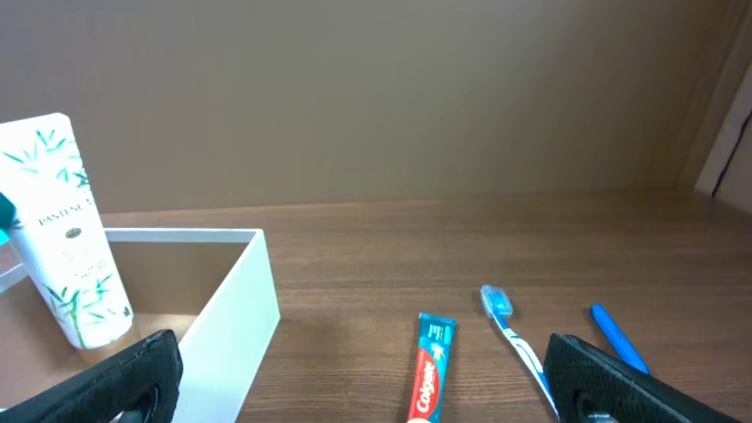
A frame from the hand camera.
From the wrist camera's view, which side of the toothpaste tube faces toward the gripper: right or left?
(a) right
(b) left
b
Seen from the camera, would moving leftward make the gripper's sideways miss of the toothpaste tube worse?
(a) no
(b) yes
b
